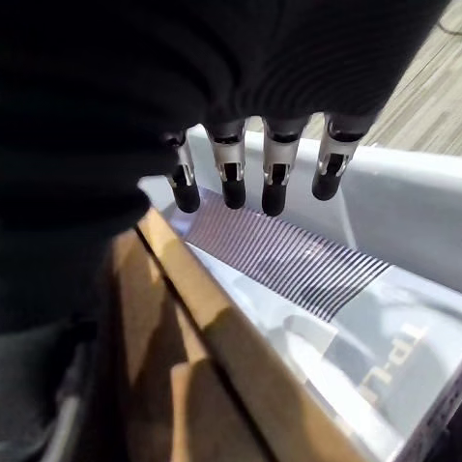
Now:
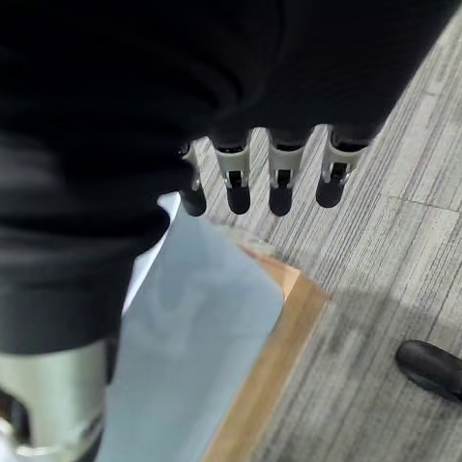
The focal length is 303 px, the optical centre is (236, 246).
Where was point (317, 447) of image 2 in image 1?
out of view
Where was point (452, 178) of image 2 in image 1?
out of view
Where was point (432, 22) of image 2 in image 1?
on the gripper
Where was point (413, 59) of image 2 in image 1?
on the gripper
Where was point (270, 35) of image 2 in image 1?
on the gripper
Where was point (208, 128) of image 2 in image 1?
on the gripper
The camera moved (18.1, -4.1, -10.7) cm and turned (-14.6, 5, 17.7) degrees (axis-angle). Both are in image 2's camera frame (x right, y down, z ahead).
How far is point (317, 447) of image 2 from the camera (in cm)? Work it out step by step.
Match in image 1: out of view, so can't triangulate
Depth ≈ 55.3 cm
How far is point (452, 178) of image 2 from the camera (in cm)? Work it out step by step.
Match in image 1: out of view, so can't triangulate
Depth ≈ 55.7 cm
